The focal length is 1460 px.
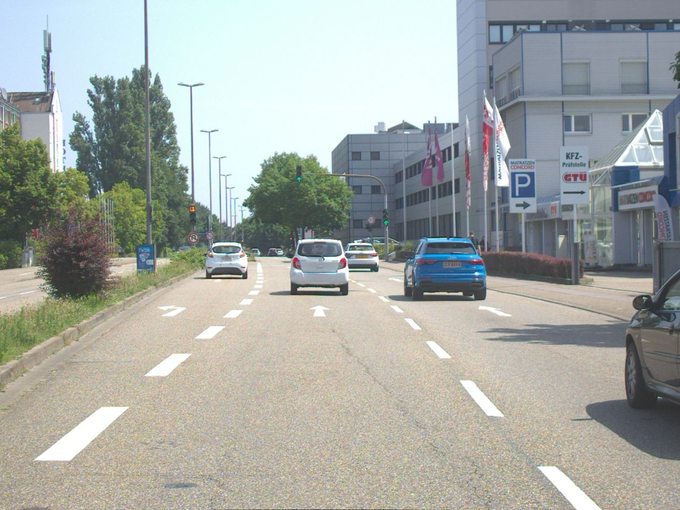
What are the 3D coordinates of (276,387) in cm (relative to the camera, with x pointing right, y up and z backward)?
(-69, -142, -1569)

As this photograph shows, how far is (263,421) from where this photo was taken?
12.7 metres

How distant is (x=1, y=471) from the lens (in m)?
9.88

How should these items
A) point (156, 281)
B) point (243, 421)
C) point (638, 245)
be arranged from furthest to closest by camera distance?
point (638, 245)
point (156, 281)
point (243, 421)

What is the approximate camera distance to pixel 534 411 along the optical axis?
13.4 m

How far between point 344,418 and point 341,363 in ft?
19.4

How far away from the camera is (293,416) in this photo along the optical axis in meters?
13.1

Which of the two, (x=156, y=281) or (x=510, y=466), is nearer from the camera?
(x=510, y=466)

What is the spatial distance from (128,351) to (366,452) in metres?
10.3

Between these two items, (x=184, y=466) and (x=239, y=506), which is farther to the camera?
(x=184, y=466)

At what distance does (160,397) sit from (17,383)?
1.50 metres

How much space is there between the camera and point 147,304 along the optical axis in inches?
1341

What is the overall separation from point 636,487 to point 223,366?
9.47 meters

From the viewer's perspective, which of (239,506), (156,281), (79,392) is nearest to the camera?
(239,506)

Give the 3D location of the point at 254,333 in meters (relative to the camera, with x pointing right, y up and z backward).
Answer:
(-1.46, -1.33, -24.90)

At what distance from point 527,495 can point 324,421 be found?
380cm

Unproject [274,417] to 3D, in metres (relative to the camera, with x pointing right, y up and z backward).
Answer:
(-0.59, -1.45, -13.06)

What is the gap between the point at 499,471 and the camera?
33.0 feet

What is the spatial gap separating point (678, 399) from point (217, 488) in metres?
4.20

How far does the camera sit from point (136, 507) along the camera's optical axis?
860 centimetres

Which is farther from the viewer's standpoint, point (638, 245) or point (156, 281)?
point (638, 245)

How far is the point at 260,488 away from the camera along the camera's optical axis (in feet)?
30.3

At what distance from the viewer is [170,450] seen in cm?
1090
